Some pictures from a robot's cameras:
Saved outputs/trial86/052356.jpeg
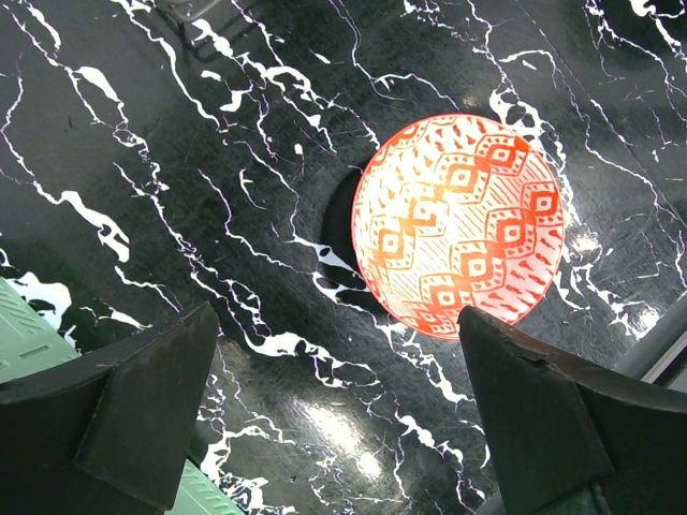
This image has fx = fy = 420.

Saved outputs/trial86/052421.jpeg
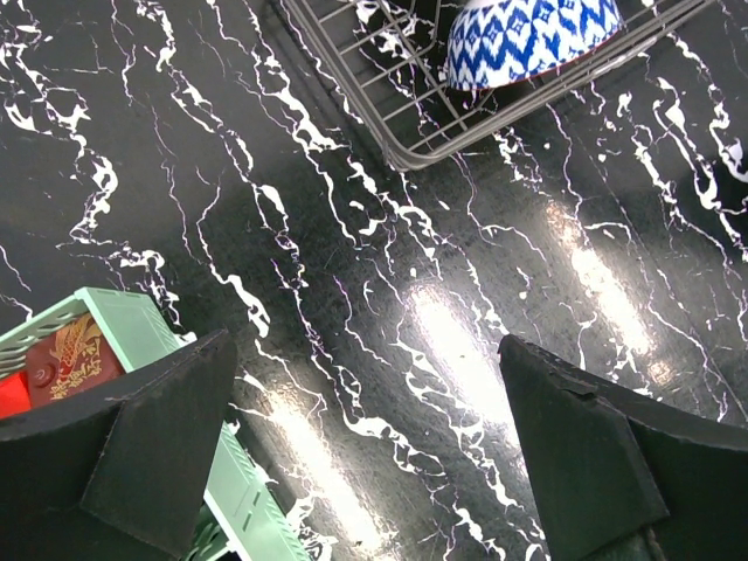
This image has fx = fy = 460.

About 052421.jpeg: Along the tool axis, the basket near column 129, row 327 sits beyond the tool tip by 7.2 cm.
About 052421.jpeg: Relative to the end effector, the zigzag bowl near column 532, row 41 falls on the right.
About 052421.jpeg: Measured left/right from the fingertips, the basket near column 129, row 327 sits 14.6 cm left.
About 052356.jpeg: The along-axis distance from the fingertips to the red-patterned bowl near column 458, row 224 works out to 10.8 cm.
